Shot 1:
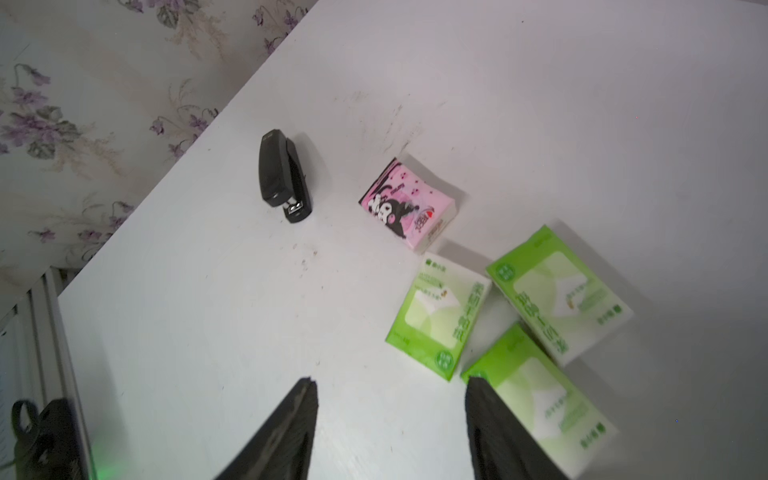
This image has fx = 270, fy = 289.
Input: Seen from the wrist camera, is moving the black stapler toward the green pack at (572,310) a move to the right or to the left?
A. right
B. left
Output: A.
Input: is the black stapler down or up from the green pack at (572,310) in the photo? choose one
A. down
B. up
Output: B.
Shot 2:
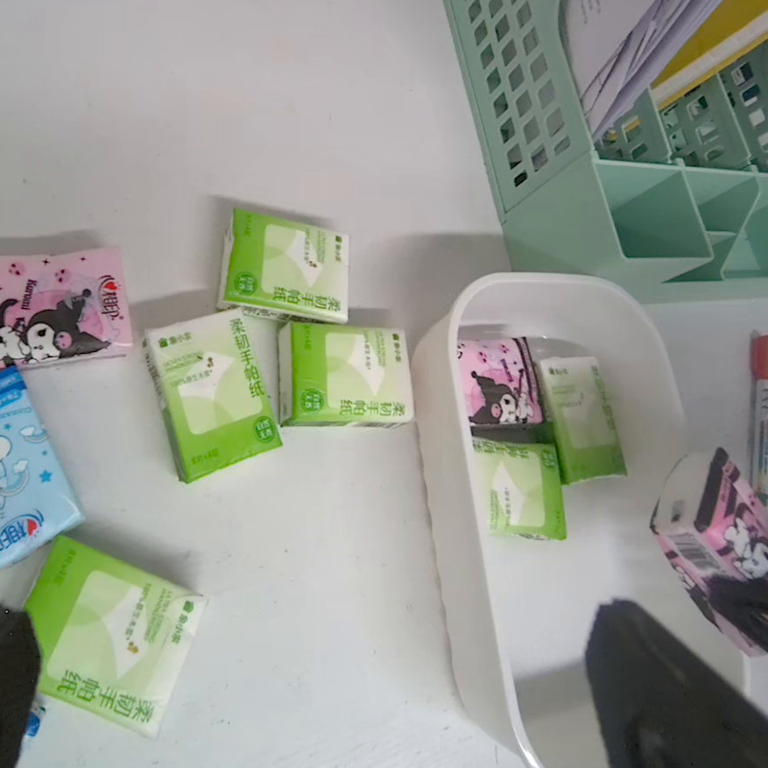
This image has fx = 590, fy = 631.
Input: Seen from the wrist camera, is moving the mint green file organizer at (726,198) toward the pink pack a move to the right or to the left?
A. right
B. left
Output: B.
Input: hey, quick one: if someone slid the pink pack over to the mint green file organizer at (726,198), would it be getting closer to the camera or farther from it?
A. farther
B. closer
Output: A.
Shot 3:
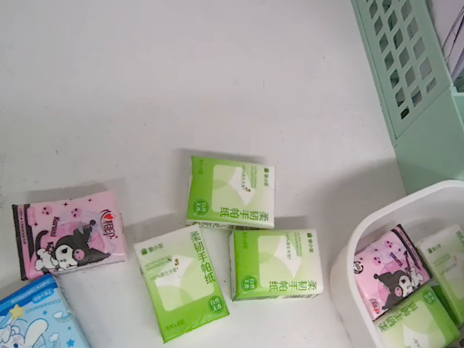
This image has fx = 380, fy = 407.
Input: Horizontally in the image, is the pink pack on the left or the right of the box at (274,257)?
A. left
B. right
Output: A.
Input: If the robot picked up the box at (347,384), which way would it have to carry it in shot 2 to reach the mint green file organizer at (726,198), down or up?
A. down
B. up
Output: B.
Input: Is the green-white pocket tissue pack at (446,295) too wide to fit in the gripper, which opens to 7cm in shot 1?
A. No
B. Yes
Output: A.
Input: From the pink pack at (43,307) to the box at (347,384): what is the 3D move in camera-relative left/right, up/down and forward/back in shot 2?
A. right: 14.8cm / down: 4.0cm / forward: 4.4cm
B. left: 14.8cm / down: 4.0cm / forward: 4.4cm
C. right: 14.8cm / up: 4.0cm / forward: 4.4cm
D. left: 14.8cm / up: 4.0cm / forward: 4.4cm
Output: A.
